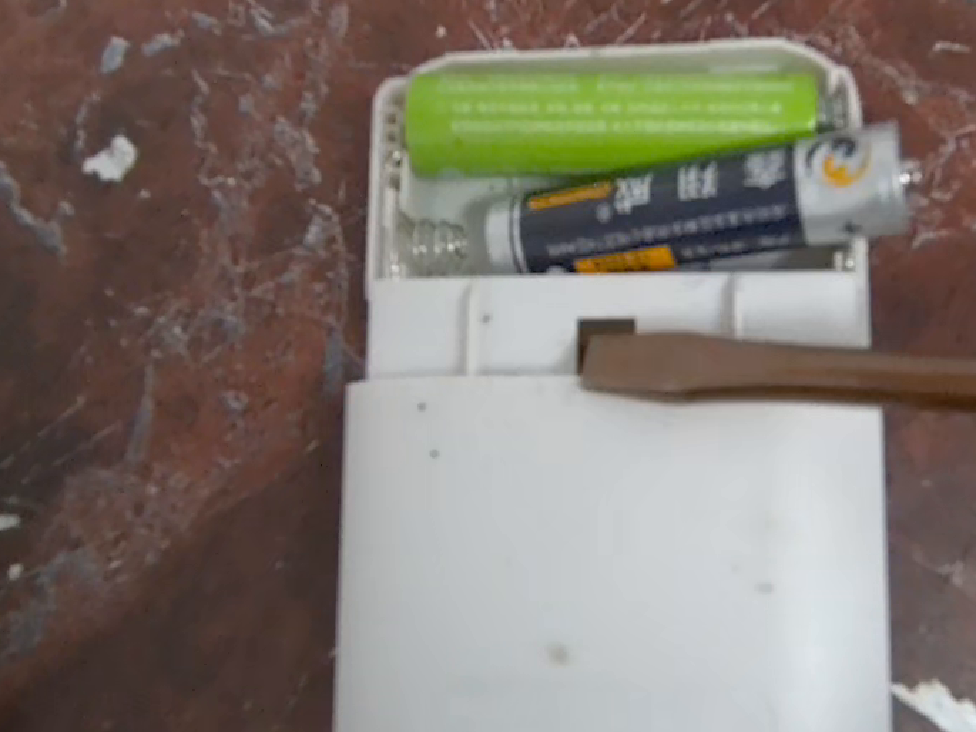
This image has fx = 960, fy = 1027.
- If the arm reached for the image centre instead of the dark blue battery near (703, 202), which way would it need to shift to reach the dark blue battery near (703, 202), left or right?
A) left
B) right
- B
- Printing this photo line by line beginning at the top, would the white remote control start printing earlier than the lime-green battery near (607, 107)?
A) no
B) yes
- A
